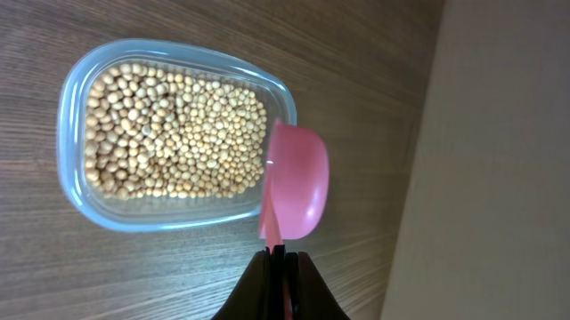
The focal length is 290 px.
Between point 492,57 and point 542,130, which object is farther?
point 492,57

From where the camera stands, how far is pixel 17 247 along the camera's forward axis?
7.88 inches

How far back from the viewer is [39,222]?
205 millimetres

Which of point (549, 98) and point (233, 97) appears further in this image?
point (549, 98)

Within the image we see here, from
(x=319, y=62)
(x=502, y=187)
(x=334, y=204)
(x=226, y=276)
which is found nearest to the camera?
(x=226, y=276)

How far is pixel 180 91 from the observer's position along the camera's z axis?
0.708 feet

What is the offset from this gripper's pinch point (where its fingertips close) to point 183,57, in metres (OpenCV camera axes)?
(-0.061, -0.099, 0.085)

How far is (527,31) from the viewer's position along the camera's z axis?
0.45m

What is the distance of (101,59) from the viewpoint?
0.15 meters

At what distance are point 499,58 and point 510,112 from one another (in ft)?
0.31

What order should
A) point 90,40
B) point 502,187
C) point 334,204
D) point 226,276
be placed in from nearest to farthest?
point 90,40 → point 226,276 → point 334,204 → point 502,187

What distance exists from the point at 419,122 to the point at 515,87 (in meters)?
0.15

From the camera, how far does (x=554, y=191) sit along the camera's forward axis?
16.71 inches

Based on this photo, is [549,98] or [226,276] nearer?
[226,276]

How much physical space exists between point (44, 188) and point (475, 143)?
0.59 m

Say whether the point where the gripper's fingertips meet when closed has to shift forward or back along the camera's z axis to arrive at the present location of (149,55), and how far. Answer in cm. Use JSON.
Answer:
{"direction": "forward", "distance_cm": 7.3}

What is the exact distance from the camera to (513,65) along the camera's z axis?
46.3 cm

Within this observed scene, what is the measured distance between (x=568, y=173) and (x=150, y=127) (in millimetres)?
556

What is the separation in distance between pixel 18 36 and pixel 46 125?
57 millimetres

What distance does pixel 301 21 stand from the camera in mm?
323

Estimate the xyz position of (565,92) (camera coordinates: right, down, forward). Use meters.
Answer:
(0.419, -0.099, 0.423)

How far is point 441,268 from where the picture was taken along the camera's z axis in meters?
0.53

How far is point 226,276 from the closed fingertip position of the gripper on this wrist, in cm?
25.7

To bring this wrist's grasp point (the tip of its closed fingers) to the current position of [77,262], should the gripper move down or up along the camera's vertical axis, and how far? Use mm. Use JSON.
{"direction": "down", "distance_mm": 47}

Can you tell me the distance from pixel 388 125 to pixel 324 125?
160mm

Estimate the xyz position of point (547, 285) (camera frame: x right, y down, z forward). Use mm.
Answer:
(395, 189, 427)

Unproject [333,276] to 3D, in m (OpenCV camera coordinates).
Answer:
(0.082, 0.187, 0.461)
